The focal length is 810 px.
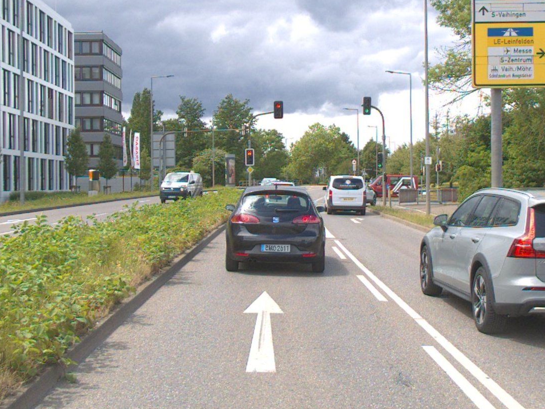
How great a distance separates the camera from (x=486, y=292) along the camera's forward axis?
27.5ft

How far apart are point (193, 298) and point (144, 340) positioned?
109 inches

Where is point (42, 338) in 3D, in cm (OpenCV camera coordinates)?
(-172, 95, 608)

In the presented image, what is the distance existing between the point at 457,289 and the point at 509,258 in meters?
2.04

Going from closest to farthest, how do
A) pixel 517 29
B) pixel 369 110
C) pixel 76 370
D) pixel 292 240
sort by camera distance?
pixel 76 370
pixel 292 240
pixel 517 29
pixel 369 110

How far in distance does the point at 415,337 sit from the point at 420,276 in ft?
18.6

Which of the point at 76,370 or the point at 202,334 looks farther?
the point at 202,334

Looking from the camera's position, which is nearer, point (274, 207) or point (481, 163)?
point (274, 207)

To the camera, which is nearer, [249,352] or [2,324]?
[2,324]

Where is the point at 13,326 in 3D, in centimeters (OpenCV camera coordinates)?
(-202, 91, 638)

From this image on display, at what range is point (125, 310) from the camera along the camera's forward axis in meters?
8.97

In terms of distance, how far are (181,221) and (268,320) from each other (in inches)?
361

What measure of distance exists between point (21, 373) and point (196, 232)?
474 inches

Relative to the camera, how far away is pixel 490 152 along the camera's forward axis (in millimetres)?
42691

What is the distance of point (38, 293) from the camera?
7599 mm

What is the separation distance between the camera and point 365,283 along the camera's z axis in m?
12.5

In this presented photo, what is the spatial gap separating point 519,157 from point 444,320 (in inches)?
1212

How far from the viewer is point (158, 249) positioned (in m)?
12.1

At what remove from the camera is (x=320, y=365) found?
6910 mm

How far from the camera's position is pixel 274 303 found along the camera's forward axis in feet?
33.9

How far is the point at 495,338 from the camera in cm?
812

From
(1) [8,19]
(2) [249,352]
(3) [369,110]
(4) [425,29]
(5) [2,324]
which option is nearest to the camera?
(5) [2,324]

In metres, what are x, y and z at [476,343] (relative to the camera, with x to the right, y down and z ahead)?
(2.00, 1.30, 7.95)
